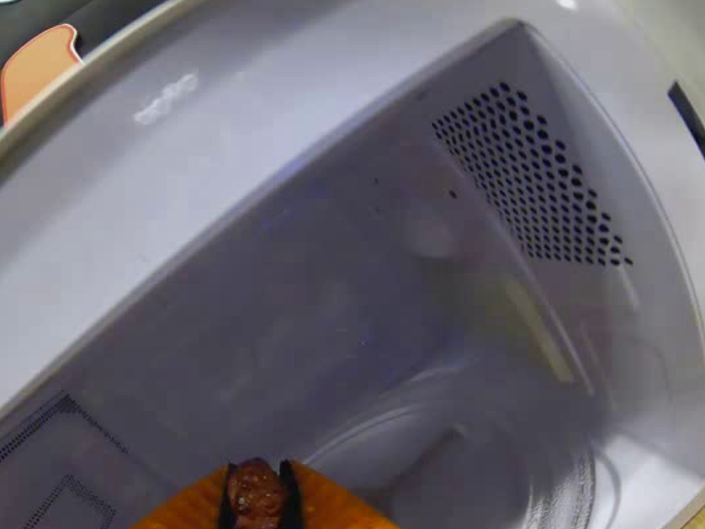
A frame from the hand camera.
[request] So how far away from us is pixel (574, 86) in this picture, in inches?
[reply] 2.4in.
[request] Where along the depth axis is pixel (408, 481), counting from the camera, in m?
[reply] 0.215m.
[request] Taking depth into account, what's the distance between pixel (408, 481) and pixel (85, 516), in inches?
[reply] 8.3in.
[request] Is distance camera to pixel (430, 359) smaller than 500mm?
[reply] Yes.
